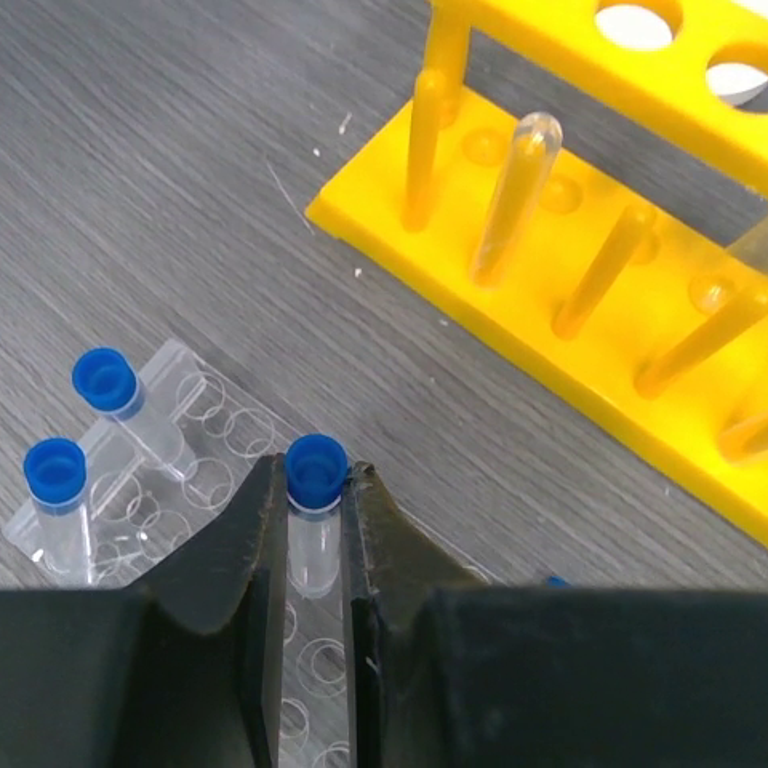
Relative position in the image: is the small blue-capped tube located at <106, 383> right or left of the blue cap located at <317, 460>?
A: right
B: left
B
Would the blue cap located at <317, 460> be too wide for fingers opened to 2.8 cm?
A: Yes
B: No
B
